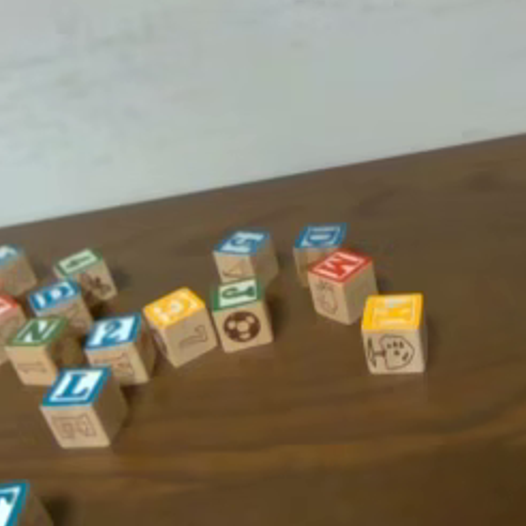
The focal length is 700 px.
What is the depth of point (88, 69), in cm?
57.6
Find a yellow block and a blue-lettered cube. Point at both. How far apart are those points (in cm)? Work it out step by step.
Yellow block: at (394, 313), depth ~ 36.3 cm
Blue-lettered cube: at (84, 400), depth ~ 35.0 cm
Offset across the image ~ 16.4 cm
Depth offset = 36.3 - 35.0 = 1.3 cm
Straight-line distance = sqrt(offset across the image**2 + depth offset**2) = sqrt(16.4**2 + 1.3**2) = 16.5 cm
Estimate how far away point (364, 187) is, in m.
0.572
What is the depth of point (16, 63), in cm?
57.3
